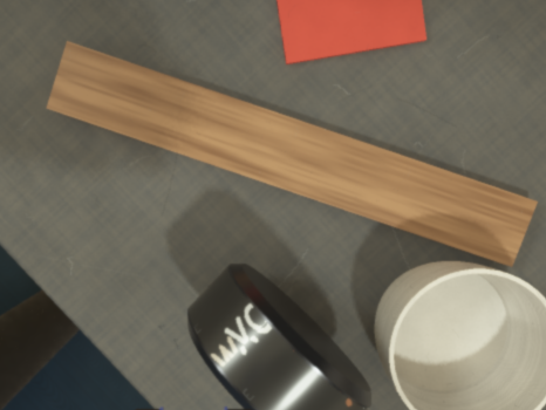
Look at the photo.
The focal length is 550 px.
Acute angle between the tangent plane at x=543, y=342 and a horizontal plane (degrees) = 88
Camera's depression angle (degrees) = 85
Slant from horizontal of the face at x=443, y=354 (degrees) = 0
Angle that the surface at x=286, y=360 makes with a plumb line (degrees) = 80
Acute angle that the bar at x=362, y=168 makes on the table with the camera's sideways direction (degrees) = 19
